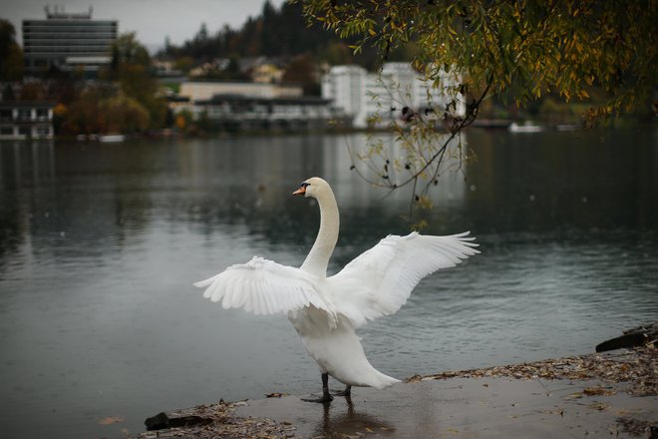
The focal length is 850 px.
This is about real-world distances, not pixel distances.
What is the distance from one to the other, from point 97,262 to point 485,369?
14.1m

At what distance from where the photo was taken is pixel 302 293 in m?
7.73

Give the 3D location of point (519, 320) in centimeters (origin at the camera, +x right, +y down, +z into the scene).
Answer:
(330, 175, 1470)

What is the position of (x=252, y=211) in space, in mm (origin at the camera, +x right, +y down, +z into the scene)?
(-3043, -338, 33906)

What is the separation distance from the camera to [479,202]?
116 ft

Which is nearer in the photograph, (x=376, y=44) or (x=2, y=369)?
(x=376, y=44)

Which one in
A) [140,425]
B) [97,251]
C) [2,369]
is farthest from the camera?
[97,251]

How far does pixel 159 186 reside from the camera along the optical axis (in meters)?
47.4

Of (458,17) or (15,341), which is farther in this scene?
(15,341)

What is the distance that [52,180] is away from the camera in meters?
52.3

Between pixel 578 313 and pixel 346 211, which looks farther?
pixel 346 211

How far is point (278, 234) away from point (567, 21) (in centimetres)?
1755

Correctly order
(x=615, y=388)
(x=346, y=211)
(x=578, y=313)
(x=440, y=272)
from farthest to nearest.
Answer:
(x=346, y=211) → (x=440, y=272) → (x=578, y=313) → (x=615, y=388)

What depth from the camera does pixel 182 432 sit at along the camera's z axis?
808cm

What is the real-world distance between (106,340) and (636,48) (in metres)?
9.33

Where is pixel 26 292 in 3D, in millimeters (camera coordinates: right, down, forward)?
(-6442, 1560, 18094)

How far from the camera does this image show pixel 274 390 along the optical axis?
11.3m

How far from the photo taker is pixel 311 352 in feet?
28.4

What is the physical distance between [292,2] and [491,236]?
1514cm

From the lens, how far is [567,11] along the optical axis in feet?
30.5

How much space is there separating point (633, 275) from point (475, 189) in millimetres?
23102

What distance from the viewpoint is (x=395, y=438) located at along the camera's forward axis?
294 inches

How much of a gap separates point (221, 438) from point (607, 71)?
20.8 ft
